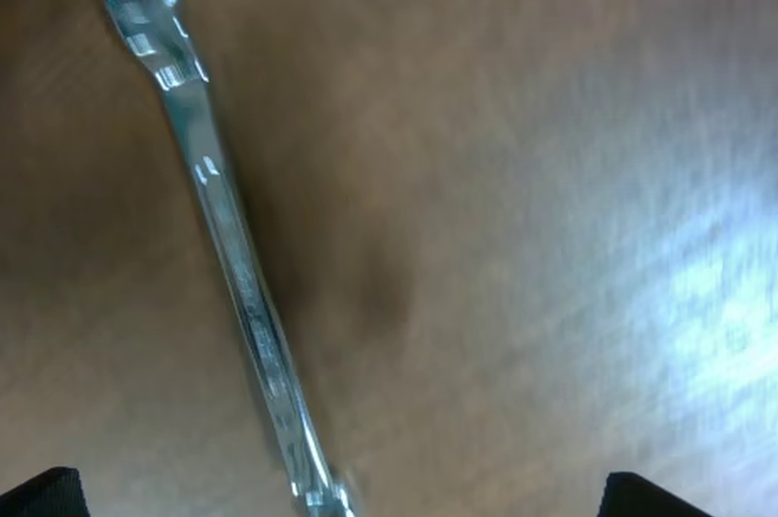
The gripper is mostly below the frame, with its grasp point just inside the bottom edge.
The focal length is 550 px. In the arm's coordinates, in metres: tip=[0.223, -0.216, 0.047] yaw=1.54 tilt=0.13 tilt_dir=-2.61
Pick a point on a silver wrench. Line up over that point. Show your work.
Silver wrench: pixel (157, 41)
Spot straight below the gripper: (356, 360)
Error right in the picture ~ -0.049 m
Error up in the picture ~ 0.081 m
Picture right, in the arm's axes = (cos(yaw), sin(yaw)) = (cos(1.54), sin(1.54)) = (0.031, 1.000)
Picture up, in the arm's axes = (-sin(yaw), cos(yaw)) = (-1.000, 0.031)
Move = error right * picture right + error up * picture up = -0.049 * (0.031, 1.000) + 0.081 * (-1.000, 0.031) = (-0.083, -0.046) m
New position = tip + move = (0.223, -0.216) + (-0.083, -0.046) = (0.140, -0.262) m
Distance to move = sqrt((-0.083)**2 + (-0.046)**2) = 0.095 m
Lined up before moving (within 0.02 m)? 0.095 >= 0.02, so no
